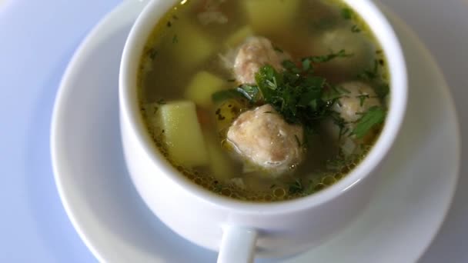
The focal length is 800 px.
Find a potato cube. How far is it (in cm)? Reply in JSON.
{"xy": [183, 134], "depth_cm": 29.0}
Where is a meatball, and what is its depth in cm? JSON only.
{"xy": [267, 140], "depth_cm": 28.2}
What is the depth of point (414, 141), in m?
0.311
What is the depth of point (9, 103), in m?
0.327
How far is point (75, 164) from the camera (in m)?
0.298
